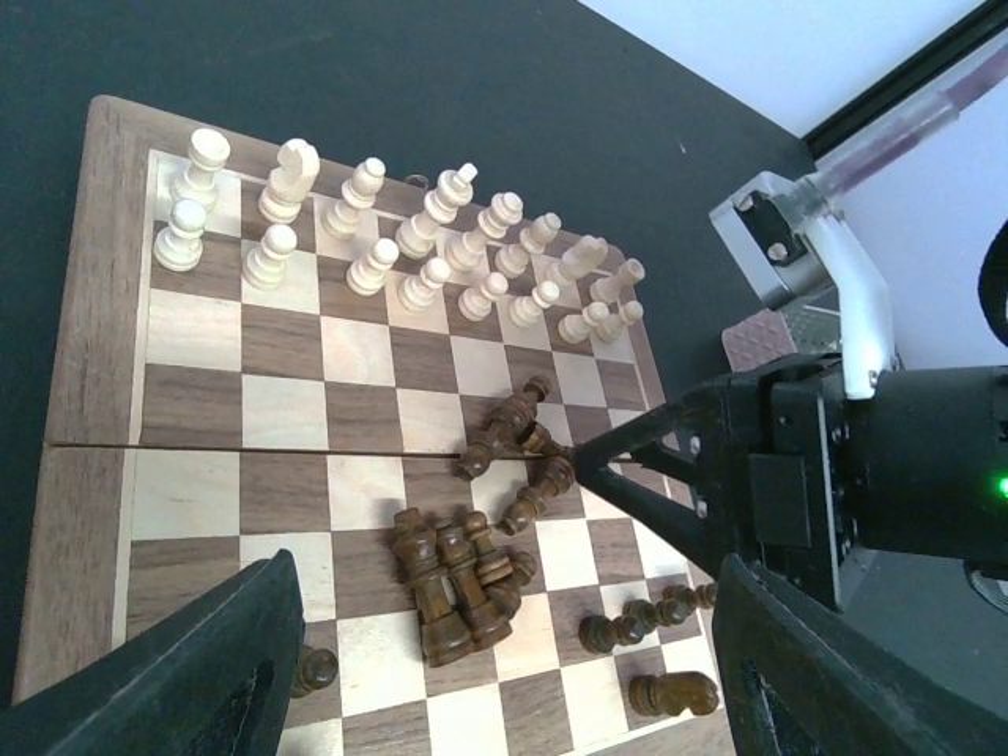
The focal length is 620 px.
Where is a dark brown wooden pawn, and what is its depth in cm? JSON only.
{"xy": [670, 693], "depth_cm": 24.8}
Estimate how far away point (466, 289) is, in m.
0.295
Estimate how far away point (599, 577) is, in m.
0.279
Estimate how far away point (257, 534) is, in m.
0.203
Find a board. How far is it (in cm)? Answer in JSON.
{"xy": [281, 418], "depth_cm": 22.3}
